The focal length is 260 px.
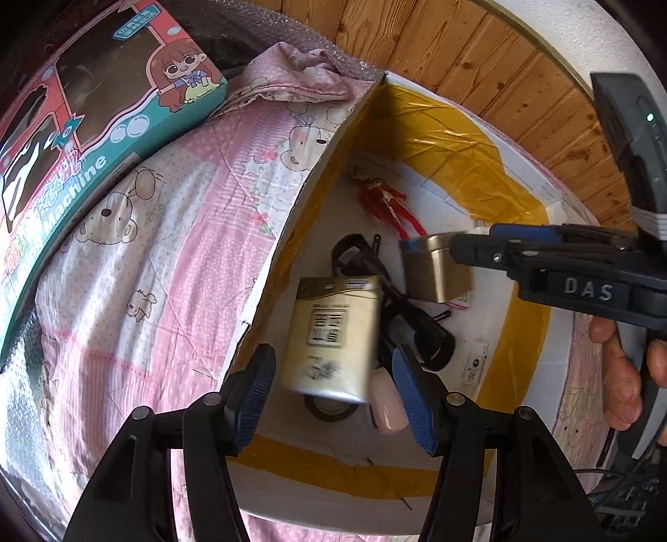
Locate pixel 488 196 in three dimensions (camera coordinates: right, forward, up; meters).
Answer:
(0.176, 0.241, 0.098)

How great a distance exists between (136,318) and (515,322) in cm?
37.4

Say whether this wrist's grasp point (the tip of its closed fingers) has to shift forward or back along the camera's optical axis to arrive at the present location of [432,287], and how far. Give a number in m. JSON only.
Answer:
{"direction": "forward", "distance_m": 0.063}

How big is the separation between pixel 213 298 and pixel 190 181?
0.12 metres

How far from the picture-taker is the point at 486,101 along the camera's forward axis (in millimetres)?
296

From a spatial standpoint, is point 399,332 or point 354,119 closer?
point 354,119

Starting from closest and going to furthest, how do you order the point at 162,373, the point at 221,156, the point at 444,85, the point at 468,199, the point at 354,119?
1. the point at 354,119
2. the point at 162,373
3. the point at 221,156
4. the point at 468,199
5. the point at 444,85

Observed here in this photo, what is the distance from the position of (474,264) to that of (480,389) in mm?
163

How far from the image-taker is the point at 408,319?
218mm

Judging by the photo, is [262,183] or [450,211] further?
[450,211]

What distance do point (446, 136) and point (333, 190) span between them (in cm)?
12.6

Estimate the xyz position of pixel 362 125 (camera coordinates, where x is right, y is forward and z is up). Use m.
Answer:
(0.029, 0.217, 0.154)

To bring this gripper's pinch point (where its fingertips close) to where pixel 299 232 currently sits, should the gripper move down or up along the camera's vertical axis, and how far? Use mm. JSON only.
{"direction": "up", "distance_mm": 67}

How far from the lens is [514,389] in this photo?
0.18 m

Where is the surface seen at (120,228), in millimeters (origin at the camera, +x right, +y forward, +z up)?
(-201, 176, 51)

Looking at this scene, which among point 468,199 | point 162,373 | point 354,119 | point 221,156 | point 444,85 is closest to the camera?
point 354,119

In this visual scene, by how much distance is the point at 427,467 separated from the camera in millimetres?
208

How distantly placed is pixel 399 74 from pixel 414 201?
0.25 metres

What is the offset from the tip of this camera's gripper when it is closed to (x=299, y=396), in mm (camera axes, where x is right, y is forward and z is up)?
(-29, 74, -63)

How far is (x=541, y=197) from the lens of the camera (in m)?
0.20

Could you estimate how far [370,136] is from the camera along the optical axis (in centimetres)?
23.5

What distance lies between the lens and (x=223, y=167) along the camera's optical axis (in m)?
0.24

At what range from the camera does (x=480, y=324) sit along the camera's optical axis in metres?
0.26

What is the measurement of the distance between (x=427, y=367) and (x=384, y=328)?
5.4 centimetres

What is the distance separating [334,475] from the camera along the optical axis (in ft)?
0.48

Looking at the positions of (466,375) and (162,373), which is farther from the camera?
(466,375)

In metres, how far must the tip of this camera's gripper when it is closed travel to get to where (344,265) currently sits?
0.10
